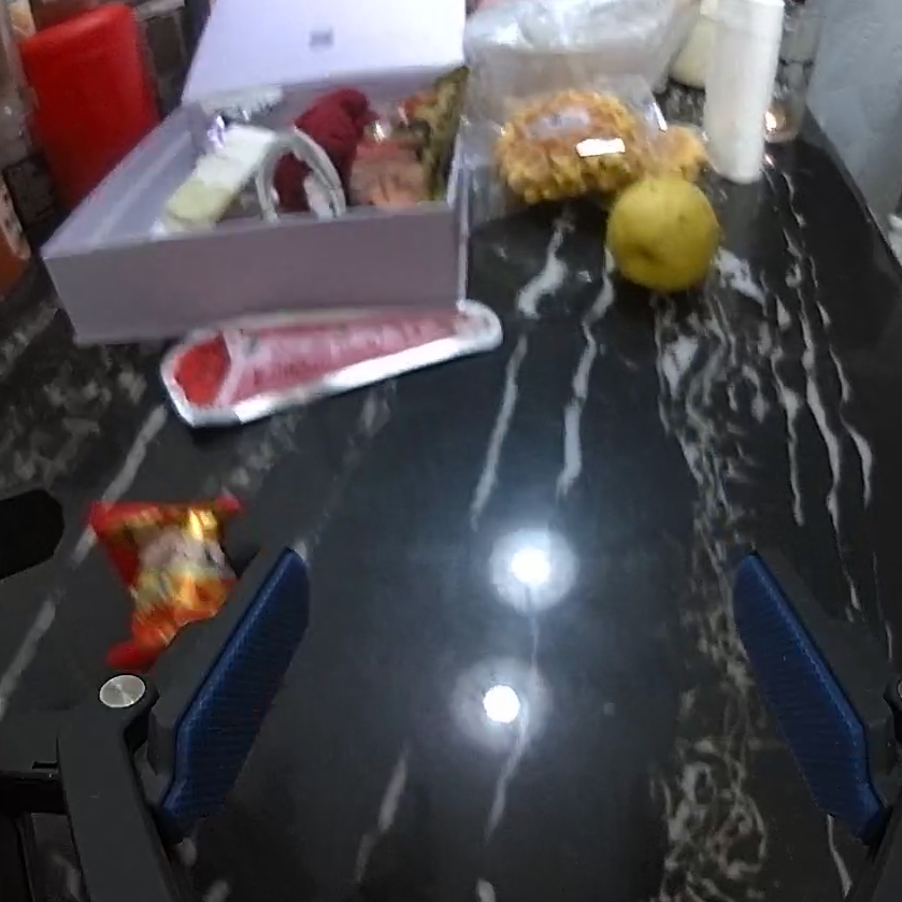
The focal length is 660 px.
<question>Which sits further from the lens, the white roll at x=747, y=13 or the yellow fruit at x=663, y=231?</question>
<answer>Looks like the white roll.</answer>
<question>To pick up the yellow fruit at x=663, y=231, how wide is it across, in metres?</question>
<answer>0.053 m, roughly.</answer>
